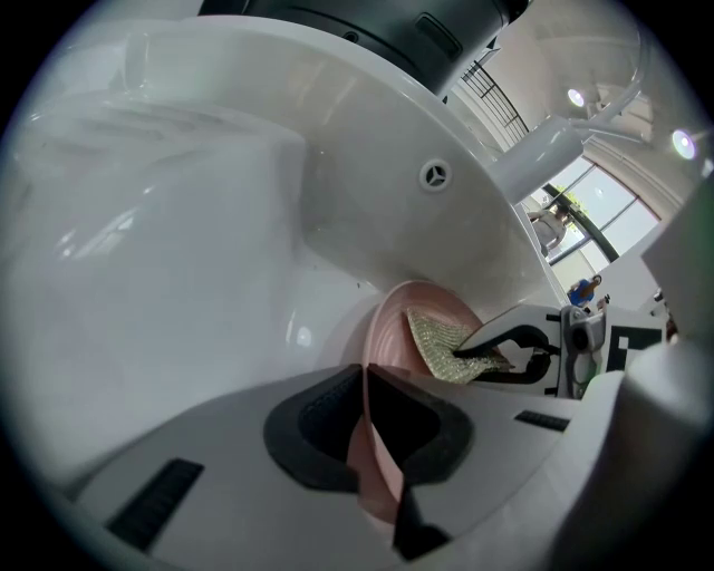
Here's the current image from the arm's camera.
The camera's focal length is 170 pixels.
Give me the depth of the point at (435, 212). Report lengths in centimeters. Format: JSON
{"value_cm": 13.9}
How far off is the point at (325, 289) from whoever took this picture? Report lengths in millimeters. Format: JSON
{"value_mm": 140}
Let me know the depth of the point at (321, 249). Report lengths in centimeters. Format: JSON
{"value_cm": 14.9}
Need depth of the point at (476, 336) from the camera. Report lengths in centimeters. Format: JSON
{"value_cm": 14.3}
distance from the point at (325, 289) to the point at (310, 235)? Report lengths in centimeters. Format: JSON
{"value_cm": 4.8}
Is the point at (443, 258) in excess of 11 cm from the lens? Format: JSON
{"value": true}
